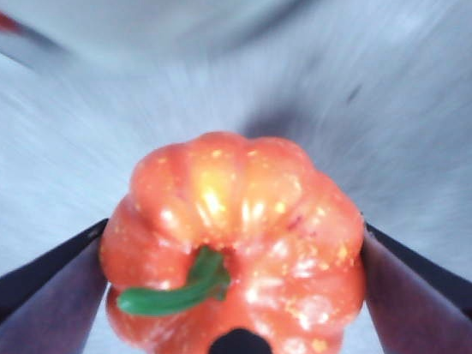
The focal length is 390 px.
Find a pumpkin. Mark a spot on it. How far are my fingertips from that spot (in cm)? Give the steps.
Where the fingertips would meet: at (233, 229), depth ≈ 13.4 cm
Pumpkin: at (236, 250), depth ≈ 9.8 cm
Ahead = object depth - fingertip depth = 9.8 - 13.4 = -3.6 cm
Right of the fingertips ≈ 0.1 cm
Down from the fingertips ≈ -0.2 cm
Total distance = √(ahead² + right² + down²) = √((-3.6)² + 0.1² + (-0.2)²) = 3.6 cm
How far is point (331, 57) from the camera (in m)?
0.189
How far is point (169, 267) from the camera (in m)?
0.095
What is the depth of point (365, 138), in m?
0.191
